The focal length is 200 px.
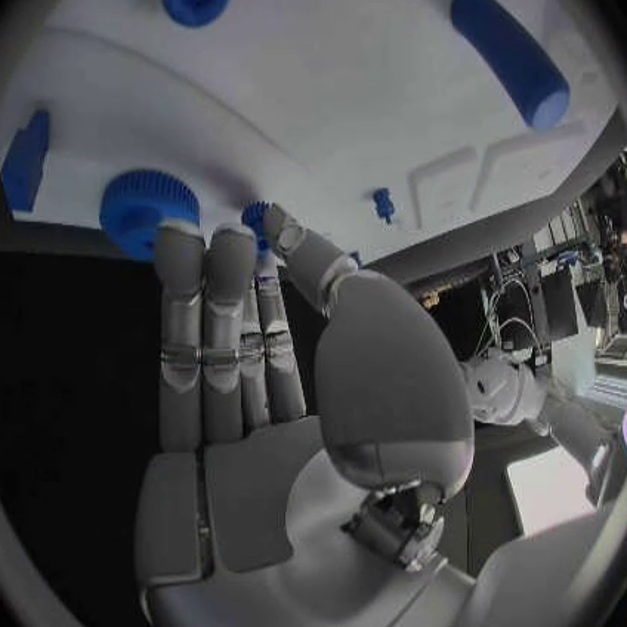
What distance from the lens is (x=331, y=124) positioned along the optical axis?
0.07 m

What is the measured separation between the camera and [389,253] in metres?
0.28

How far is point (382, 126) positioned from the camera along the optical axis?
78 millimetres

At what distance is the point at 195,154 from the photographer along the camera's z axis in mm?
72

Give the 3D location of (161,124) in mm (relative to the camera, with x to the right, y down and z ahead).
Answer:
(-60, -60, 52)

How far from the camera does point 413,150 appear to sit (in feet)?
0.31

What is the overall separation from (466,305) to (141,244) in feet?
9.34

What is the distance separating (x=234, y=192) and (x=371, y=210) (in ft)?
0.37

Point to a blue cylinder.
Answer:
(510, 55)

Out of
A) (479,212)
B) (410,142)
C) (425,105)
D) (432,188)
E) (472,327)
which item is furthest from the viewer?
(472,327)

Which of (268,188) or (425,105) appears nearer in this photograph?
(425,105)

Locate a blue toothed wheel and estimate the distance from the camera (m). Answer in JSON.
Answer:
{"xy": [144, 204], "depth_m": 0.069}

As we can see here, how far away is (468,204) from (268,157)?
0.20 meters

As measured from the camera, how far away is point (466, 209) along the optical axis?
0.17m

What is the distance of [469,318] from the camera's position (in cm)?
208.5

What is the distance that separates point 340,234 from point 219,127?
0.472 ft

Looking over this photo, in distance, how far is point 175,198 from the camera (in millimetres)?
78

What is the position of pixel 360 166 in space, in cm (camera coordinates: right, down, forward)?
(2.9, -7.1, 10.6)

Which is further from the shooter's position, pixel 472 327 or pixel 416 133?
pixel 472 327
